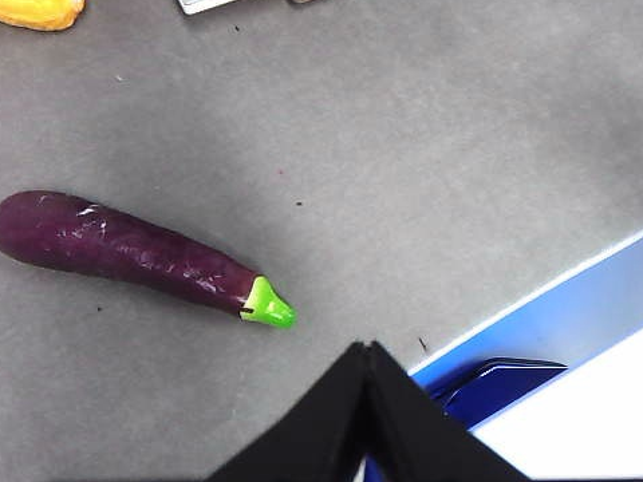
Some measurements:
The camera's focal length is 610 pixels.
sensor-to-point at [137, 477] distance	0.333m
sensor-to-purple eggplant at [129, 251] distance	0.325m
sensor-to-point at [2, 443] distance	0.336m
sensor-to-point at [16, 277] distance	0.363m
sensor-to-point at [38, 186] distance	0.381m
sensor-to-point at [12, 202] distance	0.338m
depth at the point at [56, 234]	0.325m
the point at [279, 382] depth (from camera)	0.352m
